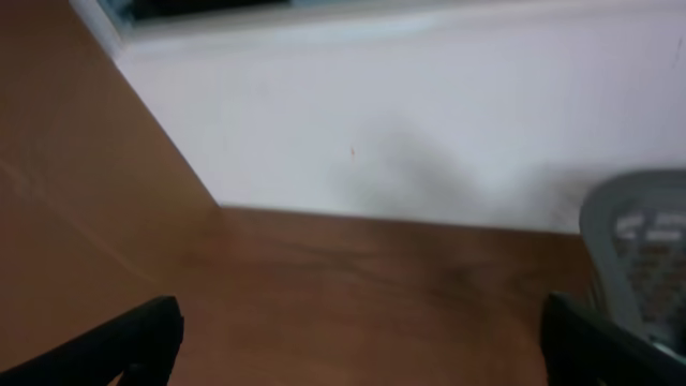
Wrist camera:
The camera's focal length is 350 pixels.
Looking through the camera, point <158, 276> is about 0.645 meters away.
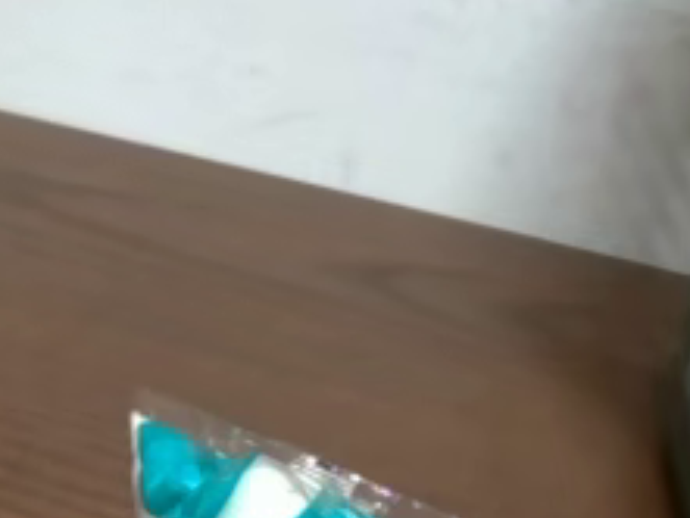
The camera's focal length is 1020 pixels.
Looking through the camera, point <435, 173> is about 0.608 meters away.
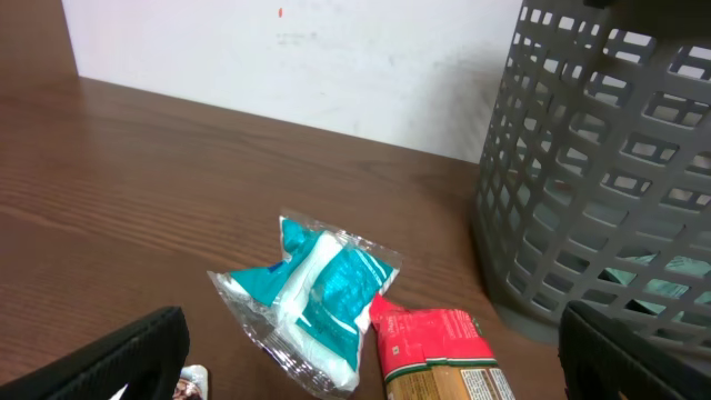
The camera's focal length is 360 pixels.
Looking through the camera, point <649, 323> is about 0.266 meters away.
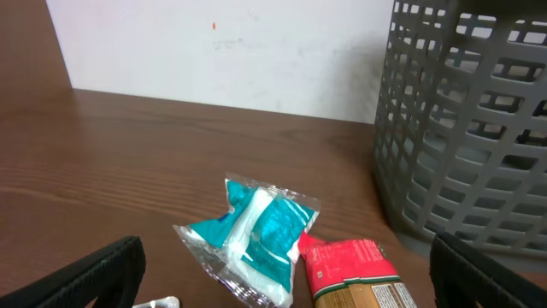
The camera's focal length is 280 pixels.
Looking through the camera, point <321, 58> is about 0.549 meters away.
